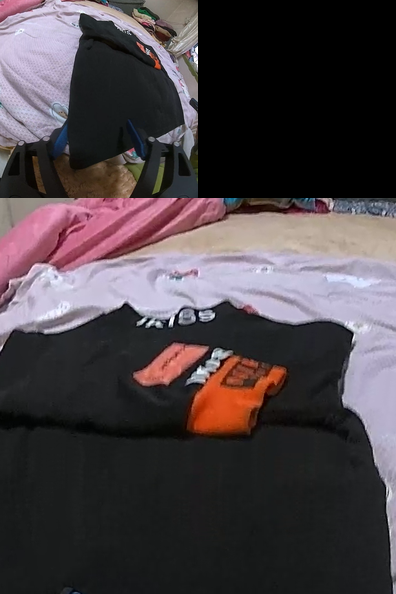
Which lies at a shorter distance from the camera: the surface at 143,310 or the garment located at 136,564? The garment located at 136,564
I'd like the distance from the camera to the surface at 103,325. (Unit: millimeters) A rough figure will do. ~486 millimeters
Which is nearer in depth, the surface at 334,200 or the surface at 306,324? The surface at 306,324
Estimate the depth separation of the surface at 315,210 relative to the surface at 136,567. (Unit: millimeters) A rough figure will do. ~1355 millimeters
